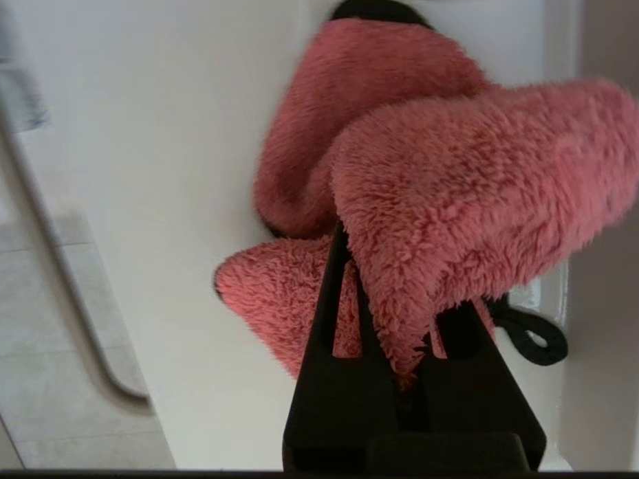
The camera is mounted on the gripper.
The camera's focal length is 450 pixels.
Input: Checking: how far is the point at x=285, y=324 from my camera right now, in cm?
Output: Looks like 13.7 cm.
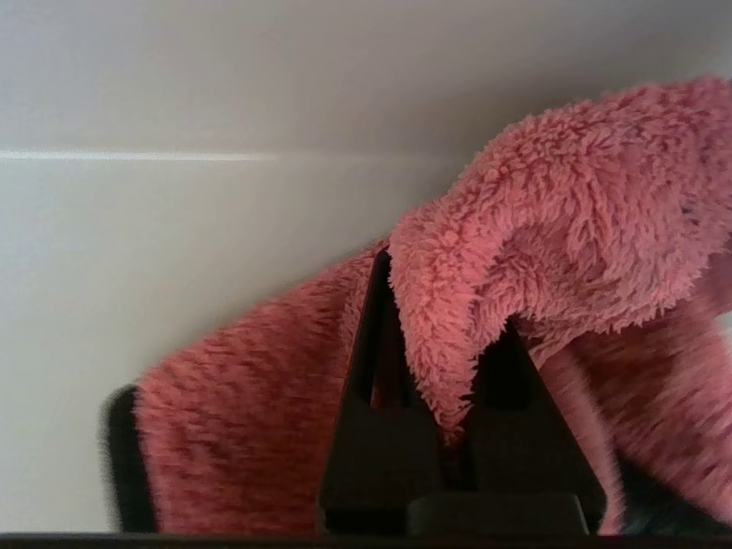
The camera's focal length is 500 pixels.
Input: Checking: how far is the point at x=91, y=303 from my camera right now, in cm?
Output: Looks like 15.5 cm.
